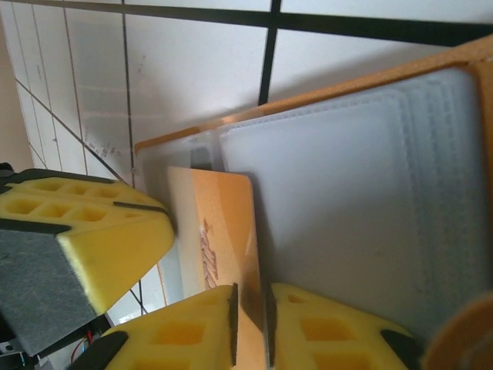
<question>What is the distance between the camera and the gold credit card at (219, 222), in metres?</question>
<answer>0.110 m</answer>
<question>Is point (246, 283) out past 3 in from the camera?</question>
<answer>Yes</answer>
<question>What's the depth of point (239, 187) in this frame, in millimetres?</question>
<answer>95 mm</answer>
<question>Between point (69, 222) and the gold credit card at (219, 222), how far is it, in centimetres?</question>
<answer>5.3 cm</answer>
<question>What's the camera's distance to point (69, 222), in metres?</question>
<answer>0.107 m</answer>
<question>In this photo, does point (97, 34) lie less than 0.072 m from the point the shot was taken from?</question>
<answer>No</answer>
